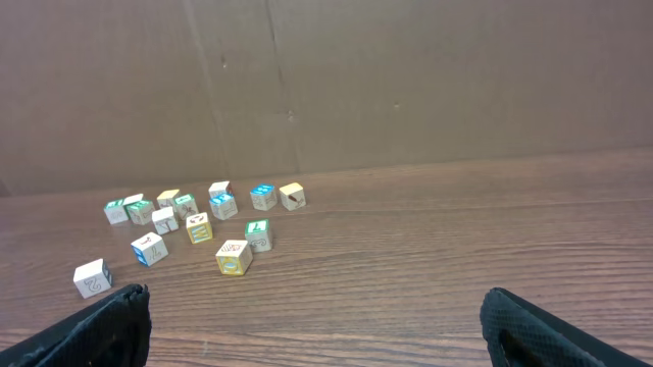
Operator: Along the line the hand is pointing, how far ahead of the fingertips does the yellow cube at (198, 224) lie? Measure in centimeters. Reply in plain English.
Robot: 33 cm from the fingertips.
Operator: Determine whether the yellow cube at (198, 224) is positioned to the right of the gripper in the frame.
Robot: no
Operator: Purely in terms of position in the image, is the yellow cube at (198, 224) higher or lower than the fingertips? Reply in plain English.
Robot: The yellow cube at (198, 224) is higher in the image.
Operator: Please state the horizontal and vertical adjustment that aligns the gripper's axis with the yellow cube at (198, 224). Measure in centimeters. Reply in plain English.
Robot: It's 18 cm left and 18 cm down in the gripper's frame.
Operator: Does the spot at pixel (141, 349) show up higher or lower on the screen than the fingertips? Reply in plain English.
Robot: The spot at pixel (141, 349) is lower in the image.
